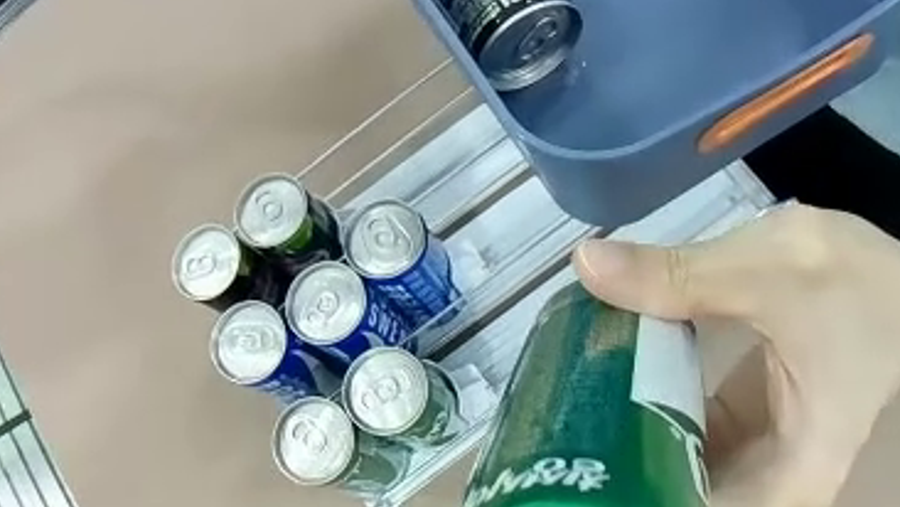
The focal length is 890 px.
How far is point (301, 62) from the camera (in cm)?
72.1
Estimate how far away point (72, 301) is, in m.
0.704
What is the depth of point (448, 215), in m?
0.672
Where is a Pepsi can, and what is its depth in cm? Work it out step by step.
Position in the image: (394, 249)
Endpoints: (375, 289), (428, 235)
Apparent size = √((428 - 375)² + (289 - 235)²) = 76 px
True size ≈ 4.6 cm
Depth = focal length · true size / apparent size = 890 · 4.6 / 76 = 53.9 cm
